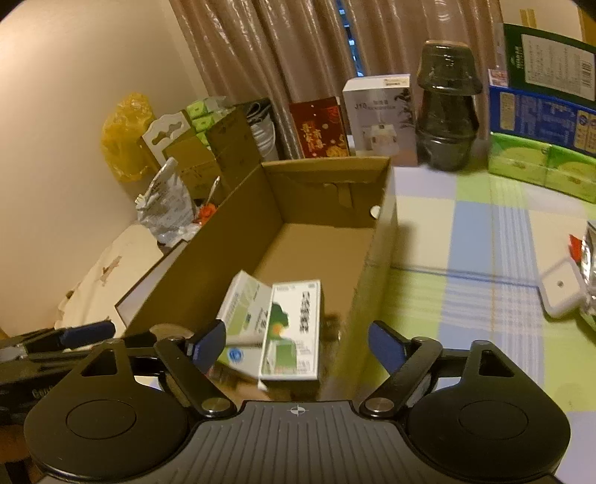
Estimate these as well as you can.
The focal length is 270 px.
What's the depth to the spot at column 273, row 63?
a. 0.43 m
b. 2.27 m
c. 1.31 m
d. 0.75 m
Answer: c
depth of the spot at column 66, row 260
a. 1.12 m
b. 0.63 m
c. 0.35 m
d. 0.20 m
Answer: a
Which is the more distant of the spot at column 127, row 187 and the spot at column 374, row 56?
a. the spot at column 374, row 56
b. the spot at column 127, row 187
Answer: b
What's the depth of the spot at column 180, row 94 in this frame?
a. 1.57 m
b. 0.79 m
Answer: a
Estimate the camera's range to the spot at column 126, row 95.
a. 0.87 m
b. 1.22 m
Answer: b
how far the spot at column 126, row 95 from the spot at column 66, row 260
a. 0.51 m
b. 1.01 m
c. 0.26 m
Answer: b
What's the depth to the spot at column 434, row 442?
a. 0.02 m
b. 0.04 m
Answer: b
